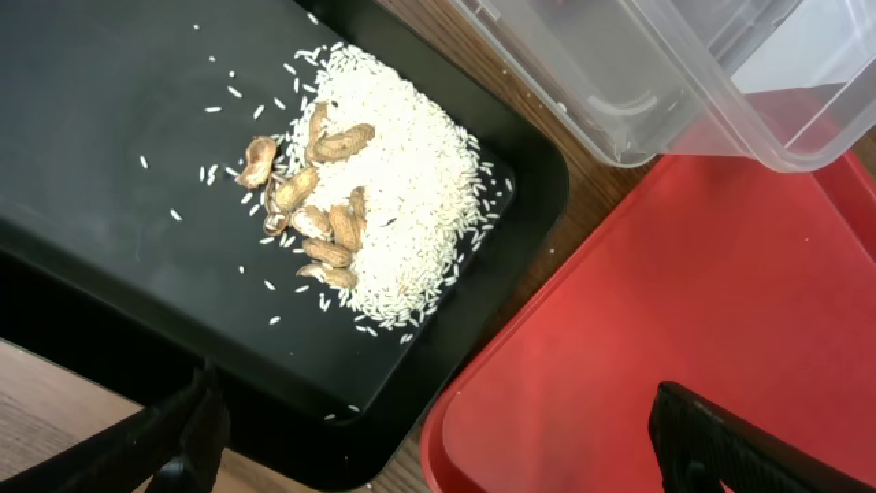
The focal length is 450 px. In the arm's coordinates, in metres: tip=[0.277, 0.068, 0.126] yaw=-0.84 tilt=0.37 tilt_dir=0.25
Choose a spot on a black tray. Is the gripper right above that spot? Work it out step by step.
Black tray: at (95, 123)
Going straight down, the gripper lands at: (390, 280)
Gap right in the image: about -0.129 m
Gap up in the image: about 0.073 m
Image right, in the arm's axes = (cos(yaw), sin(yaw)) = (cos(-0.84), sin(-0.84)) = (0.667, -0.745)
Image up, in the arm's axes = (-sin(yaw), cos(yaw)) = (0.745, 0.667)
Move = gap right * image right + gap up * image up = -0.129 * (0.667, -0.745) + 0.073 * (0.745, 0.667) = (-0.032, 0.145) m
Target = tip + move = (0.277, 0.068) + (-0.032, 0.145) = (0.245, 0.213) m
Distance to move = sqrt((-0.032)^2 + 0.145^2) = 0.148 m
Lined up (within 0.02 m)? 0.148 >= 0.02, so no
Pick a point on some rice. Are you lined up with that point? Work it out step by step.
Rice: at (390, 206)
Going straight down, the gripper lands at: (390, 280)
Gap right in the image: about -0.001 m
Gap up in the image: about 0.037 m
Image right, in the arm's axes = (cos(yaw), sin(yaw)) = (cos(-0.84), sin(-0.84)) = (0.667, -0.745)
Image up, in the arm's axes = (-sin(yaw), cos(yaw)) = (0.745, 0.667)
Move = gap right * image right + gap up * image up = -0.001 * (0.667, -0.745) + 0.037 * (0.745, 0.667) = (0.027, 0.025) m
Target = tip + move = (0.277, 0.068) + (0.027, 0.025) = (0.304, 0.093) m
Distance to move = sqrt(0.027^2 + 0.025^2) = 0.037 m
Lined up (within 0.02 m)? 0.037 >= 0.02, so no
